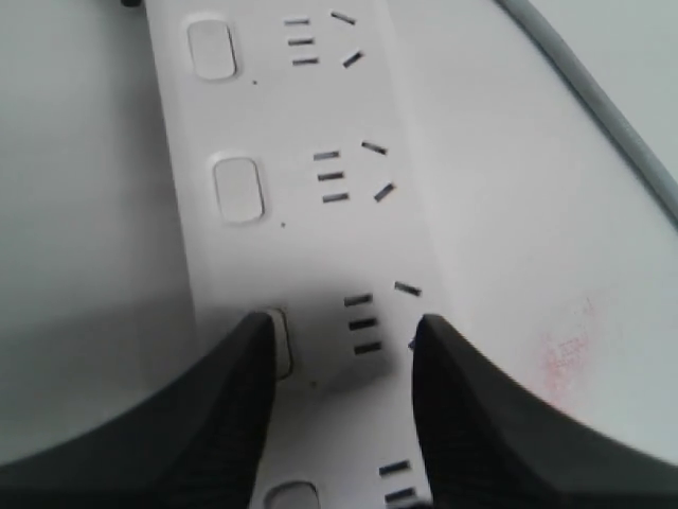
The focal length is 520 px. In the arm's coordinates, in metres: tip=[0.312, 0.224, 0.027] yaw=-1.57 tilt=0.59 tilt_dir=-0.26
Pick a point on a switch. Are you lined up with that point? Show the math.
Switch: at (210, 42)
Where the gripper would land: (335, 376)
Error right in the image ≈ -0.037 m
Error up in the image ≈ 0.089 m
Image right, in the arm's axes = (cos(yaw), sin(yaw)) = (cos(-1.57), sin(-1.57)) = (0.001, -1.000)
Image up, in the arm's axes = (-sin(yaw), cos(yaw)) = (1.000, 0.001)
Move = error right * image right + error up * image up = -0.037 * (0.001, -1.000) + 0.089 * (1.000, 0.001) = (0.089, 0.037) m
Target = tip + move = (0.312, 0.224) + (0.089, 0.037) = (0.401, 0.261) m
Distance to move = sqrt(0.089^2 + 0.037^2) = 0.096 m
Lined up (within 0.02 m)? 0.096 >= 0.02, so no
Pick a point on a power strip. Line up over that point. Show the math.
Power strip: at (304, 227)
Where the gripper would land: (335, 376)
Error right in the image ≈ -0.009 m
Error up in the image ≈ 0.038 m
Image right, in the arm's axes = (cos(yaw), sin(yaw)) = (cos(-1.57), sin(-1.57)) = (0.001, -1.000)
Image up, in the arm's axes = (-sin(yaw), cos(yaw)) = (1.000, 0.001)
Move = error right * image right + error up * image up = -0.009 * (0.001, -1.000) + 0.038 * (1.000, 0.001) = (0.038, 0.009) m
Target = tip + move = (0.312, 0.224) + (0.038, 0.009) = (0.350, 0.233) m
Distance to move = sqrt(0.038^2 + 0.009^2) = 0.039 m
Already lined up (within 0.02 m)? 0.039 >= 0.02, so no
